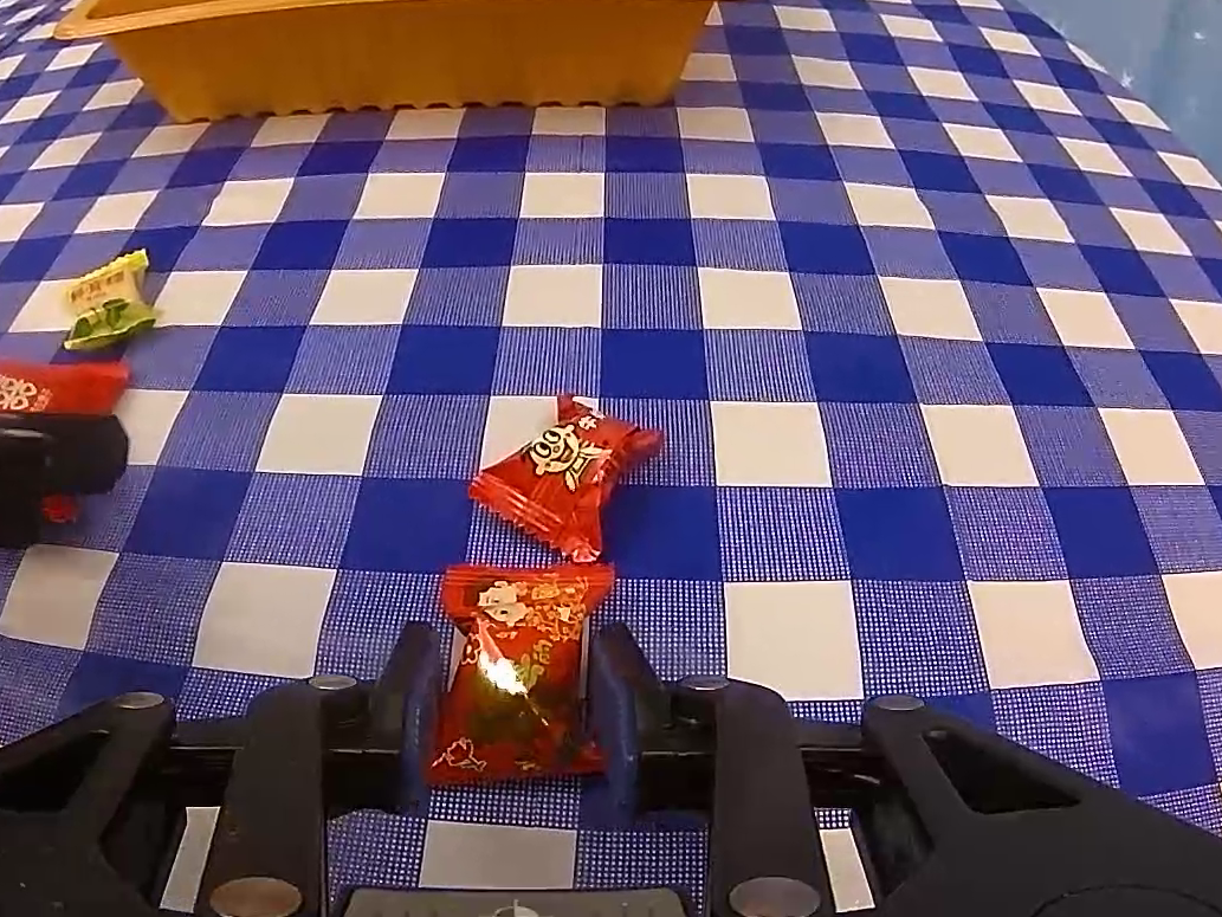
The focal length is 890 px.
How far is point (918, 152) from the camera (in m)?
0.302
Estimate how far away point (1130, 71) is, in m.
0.681
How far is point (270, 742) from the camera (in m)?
0.079
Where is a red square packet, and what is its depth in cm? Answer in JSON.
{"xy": [512, 711], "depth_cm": 13.5}
